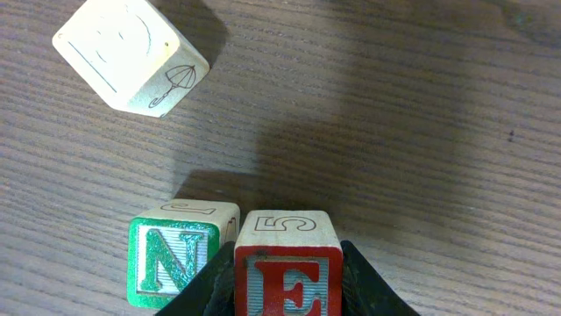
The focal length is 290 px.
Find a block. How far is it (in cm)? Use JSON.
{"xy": [119, 43], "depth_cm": 8.6}
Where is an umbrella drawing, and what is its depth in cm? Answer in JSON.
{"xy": [181, 75], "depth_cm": 10.0}
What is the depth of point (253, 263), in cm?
7.5
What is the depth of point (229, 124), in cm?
11.5
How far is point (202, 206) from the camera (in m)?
0.11
